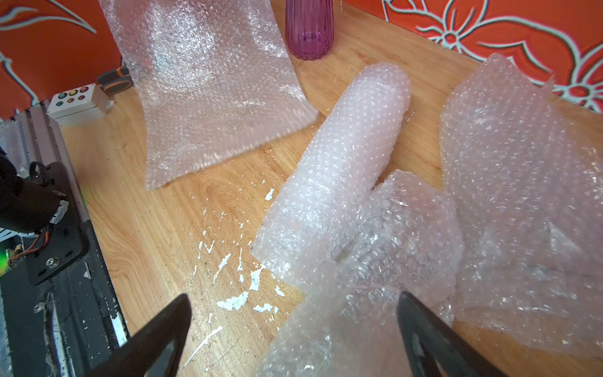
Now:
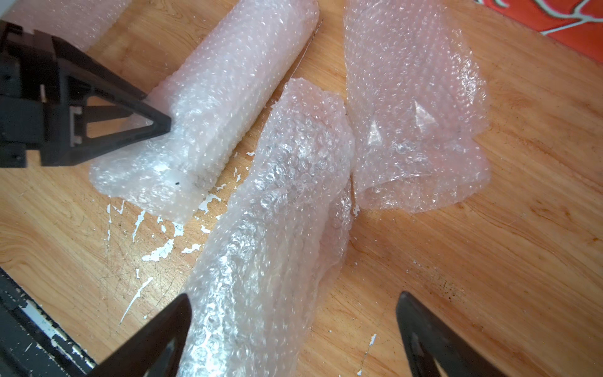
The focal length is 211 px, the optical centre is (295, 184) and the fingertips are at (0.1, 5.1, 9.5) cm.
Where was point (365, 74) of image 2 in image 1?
[475, 176]
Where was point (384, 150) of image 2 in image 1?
[508, 268]
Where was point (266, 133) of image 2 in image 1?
[369, 217]
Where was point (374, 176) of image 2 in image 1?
[494, 296]
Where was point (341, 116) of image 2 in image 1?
[453, 218]
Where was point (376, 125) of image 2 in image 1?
[491, 234]
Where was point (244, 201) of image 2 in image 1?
[350, 288]
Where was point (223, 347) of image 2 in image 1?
out of view
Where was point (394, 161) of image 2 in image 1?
[527, 287]
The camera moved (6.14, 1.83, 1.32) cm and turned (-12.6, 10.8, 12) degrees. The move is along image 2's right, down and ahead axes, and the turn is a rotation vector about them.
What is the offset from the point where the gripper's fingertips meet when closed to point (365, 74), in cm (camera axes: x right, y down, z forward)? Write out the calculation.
Same point in image 1: (475, 176)
Lens distortion: small
Without the rotation = (475, 176) rotated by (12.6, -10.8, -12) degrees = (412, 102)
Shift in x = 412 - 365 = 47 px
Pixels from centre = 412 - 295 = 117 px
Depth = (focal length × move right - pixels from centre × move ahead) / shift = (211 × 6.14 - 117 × 1.32) / 47 = (1295.54 - 154.44) / 47 = 1141.1 / 47 = 24.3 cm
Right of the camera ≈ 8.0 cm
Down from the camera ≈ -11.8 cm
From the fingertips = (right, down, depth) - fingertips = (8.0, -11.8, 24.3) - (0.1, 5.1, 9.5) = (7.9, -16.9, 14.8) cm
If I closed now, would that point be between the fingertips? no
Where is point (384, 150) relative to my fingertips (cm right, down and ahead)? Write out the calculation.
Same point in image 1: (508, 268)
Lens distortion: small
Without the rotation = (508, 268) rotated by (12.6, -10.8, -12) degrees = (440, 176)
Shift in x = 440 - 384 = 56 px
Pixels from centre = 440 - 295 = 145 px
Depth = (focal length × move right - pixels from centre × move ahead) / shift = (211 × 6.14 - 145 × 1.32) / 56 = (1295.54 - 191.4) / 56 = 1104.14 / 56 = 19.7 cm
Right of the camera ≈ 8.3 cm
Down from the camera ≈ -3.0 cm
From the fingertips = (right, down, depth) - fingertips = (8.3, -3.0, 19.7) - (0.1, 5.1, 9.5) = (8.2, -8.1, 10.2) cm
If I closed now, would that point be between the fingertips? no
